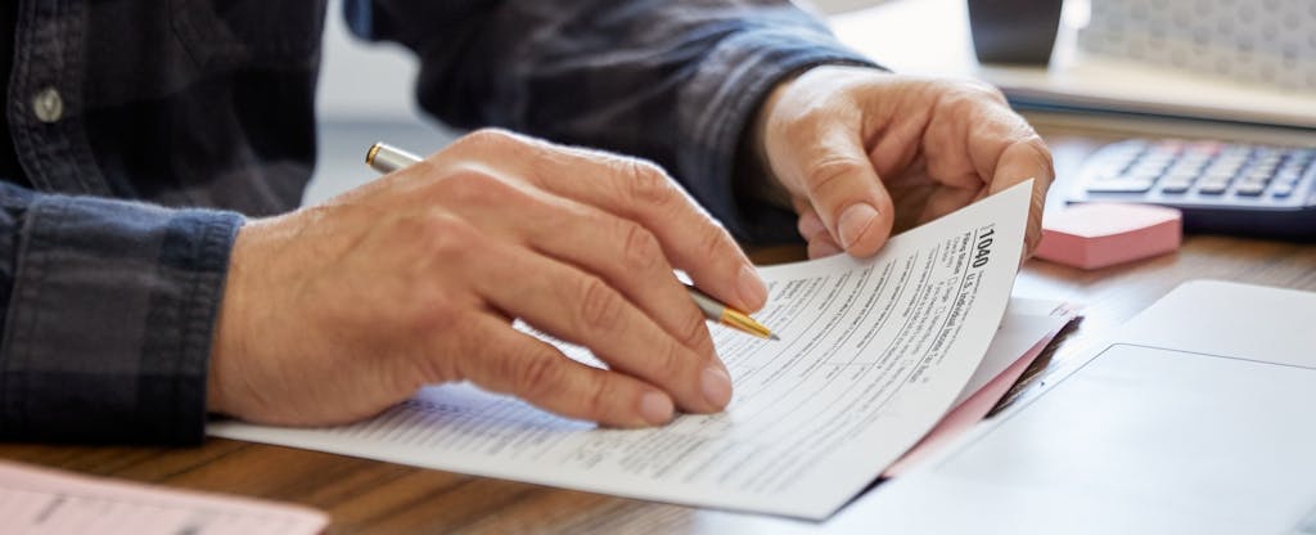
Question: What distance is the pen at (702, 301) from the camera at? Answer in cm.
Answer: Its depth is about 73.0 cm.

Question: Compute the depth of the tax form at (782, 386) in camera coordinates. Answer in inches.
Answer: Roughly 28.3 in.

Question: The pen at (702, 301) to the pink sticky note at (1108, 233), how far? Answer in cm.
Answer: Somewhere around 21.5 cm.

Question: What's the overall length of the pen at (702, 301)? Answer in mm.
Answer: It measures roughly 144 mm.

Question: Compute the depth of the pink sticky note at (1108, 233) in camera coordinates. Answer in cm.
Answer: 87.2 cm or so.

